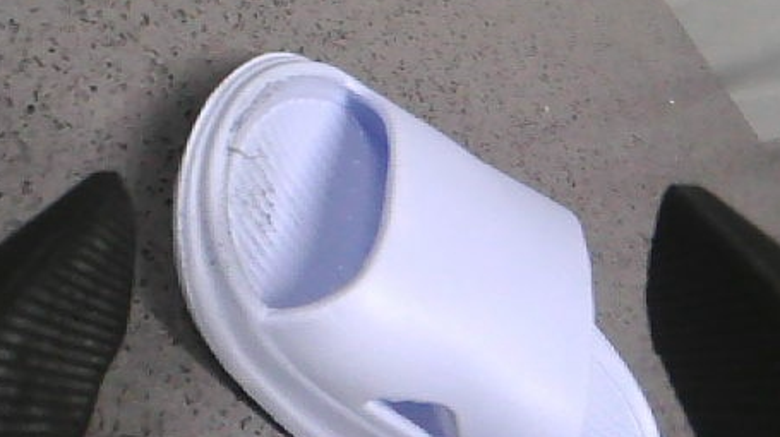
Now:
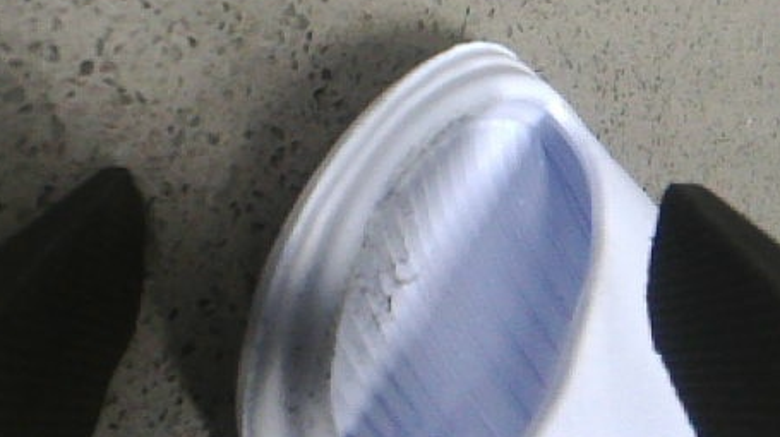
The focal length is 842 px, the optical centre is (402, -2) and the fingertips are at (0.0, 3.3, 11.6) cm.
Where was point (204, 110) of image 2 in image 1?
[112, 129]
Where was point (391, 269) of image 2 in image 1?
[262, 193]
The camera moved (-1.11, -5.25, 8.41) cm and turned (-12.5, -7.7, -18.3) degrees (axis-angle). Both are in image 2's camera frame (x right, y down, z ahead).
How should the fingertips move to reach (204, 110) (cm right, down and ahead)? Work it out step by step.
In image 1: (112, 129)
Lens distortion: small
Without the rotation = (112, 129) rotated by (12.5, 7.7, 18.3) degrees = (236, -131)
Disparity in y = -131 − 110 = -241 px
Pixels from centre = -131 − (-2) = -129 px
Depth = (focal length × move down − pixels from centre × move ahead) ÷ disparity = (842 × (-5.25) − (-129) × 8.41) ÷ (-241) = (-4420.5 − (-1084.89)) ÷ (-241) = -3335.61 ÷ (-241) = 13.8 cm
Right of the camera = (x − centre x) × depth ÷ focal length = (204 − 402) × 13.8 ÷ 842 = -3.2 cm
Down from the camera = (y − centre y) × depth ÷ focal length = (110 − (-2)) × 13.8 ÷ 842 = 1.8 cm
Offset = (right, down, depth) − fingertips = (-3.2, 1.8, 13.8) − (0.0, 3.3, 11.6) = (-3.2, -1.5, 2.2) cm
Would the fingertips close on that exact spot? no
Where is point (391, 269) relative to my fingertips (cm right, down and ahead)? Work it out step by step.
In image 1: (262, 193)
Lens distortion: small
Without the rotation = (262, 193) rotated by (12.5, 7.7, 18.3) degrees = (353, -27)
Disparity in y = -27 − 269 = -296 px
Pixels from centre = -27 − (-2) = -25 px
Depth = (focal length × move down − pixels from centre × move ahead) ÷ disparity = (842 × (-5.25) − (-25) × 8.41) ÷ (-296) = (-4420.5 − (-210.25)) ÷ (-296) = -4210.25 ÷ (-296) = 14.2 cm
Right of the camera = (x − centre x) × depth ÷ focal length = (391 − 402) × 14.2 ÷ 842 = -0.2 cm
Down from the camera = (y − centre y) × depth ÷ focal length = (269 − (-2)) × 14.2 ÷ 842 = 4.6 cm
Offset = (right, down, depth) − fingertips = (-0.2, 4.6, 14.2) − (0.0, 3.3, 11.6) = (-0.2, 1.3, 2.6) cm
Would the fingertips close on that exact spot? no
